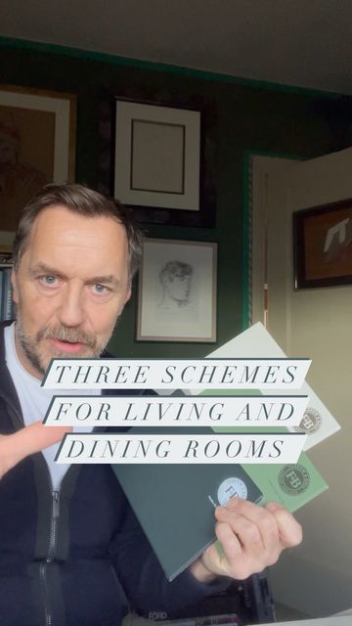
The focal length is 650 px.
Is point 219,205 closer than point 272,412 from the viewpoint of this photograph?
No

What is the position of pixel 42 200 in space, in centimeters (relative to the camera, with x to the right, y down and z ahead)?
(-6, -5, 31)

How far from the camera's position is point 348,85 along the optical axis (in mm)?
1100

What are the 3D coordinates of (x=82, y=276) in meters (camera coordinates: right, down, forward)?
(-0.04, -0.02, 0.29)

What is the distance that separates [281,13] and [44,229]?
980 mm

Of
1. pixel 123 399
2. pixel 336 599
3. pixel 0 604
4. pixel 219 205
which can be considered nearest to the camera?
pixel 123 399

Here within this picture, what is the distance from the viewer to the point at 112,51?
126 centimetres

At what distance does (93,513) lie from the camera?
36 cm

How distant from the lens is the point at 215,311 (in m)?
1.05

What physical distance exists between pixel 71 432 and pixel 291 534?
0.36 feet

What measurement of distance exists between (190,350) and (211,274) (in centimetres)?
15

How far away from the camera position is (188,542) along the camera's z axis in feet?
0.99

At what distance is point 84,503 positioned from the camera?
358 millimetres

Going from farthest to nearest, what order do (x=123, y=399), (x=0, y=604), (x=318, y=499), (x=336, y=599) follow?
(x=318, y=499) → (x=336, y=599) → (x=0, y=604) → (x=123, y=399)

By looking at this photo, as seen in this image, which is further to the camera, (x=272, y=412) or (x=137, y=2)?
(x=137, y=2)

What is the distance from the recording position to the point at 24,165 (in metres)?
1.15

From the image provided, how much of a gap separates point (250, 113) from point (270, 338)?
3.69 feet

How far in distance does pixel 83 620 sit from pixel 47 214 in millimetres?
232

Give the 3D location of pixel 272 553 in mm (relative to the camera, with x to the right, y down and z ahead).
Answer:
(44, 109, 294)

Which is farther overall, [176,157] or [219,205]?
[219,205]

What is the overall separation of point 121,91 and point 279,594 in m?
1.05

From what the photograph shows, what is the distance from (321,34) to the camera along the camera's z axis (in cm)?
116

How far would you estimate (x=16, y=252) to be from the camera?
315 millimetres
